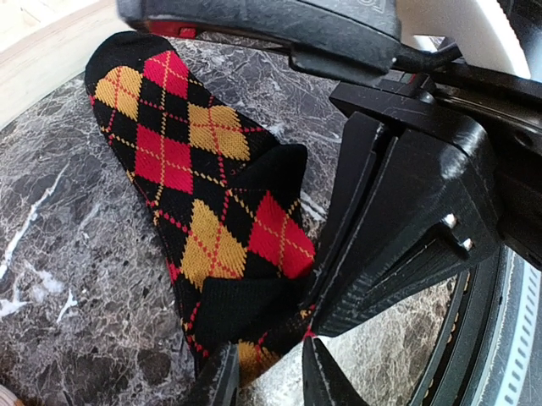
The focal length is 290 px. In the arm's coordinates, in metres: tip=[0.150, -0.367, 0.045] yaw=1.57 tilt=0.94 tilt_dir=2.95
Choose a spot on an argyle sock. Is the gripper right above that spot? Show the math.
Argyle sock: at (217, 182)
Going straight down, the gripper lands at: (267, 357)
Error right in the picture ≈ -0.020 m
Error up in the picture ≈ 0.088 m
Picture right, in the arm's axes = (cos(yaw), sin(yaw)) = (cos(1.57), sin(1.57)) = (0.001, 1.000)
Picture up, in the arm's axes = (-sin(yaw), cos(yaw)) = (-1.000, 0.001)
Move = error right × picture right + error up × picture up = -0.020 × (0.001, 1.000) + 0.088 × (-1.000, 0.001) = (-0.088, -0.020) m
Target = tip + move = (0.150, -0.367) + (-0.088, -0.020) = (0.062, -0.387) m
Length of the move = √((-0.088)² + (-0.020)²) = 0.090 m
Lined up (within 0.02 m)? 0.090 ≥ 0.02, so no
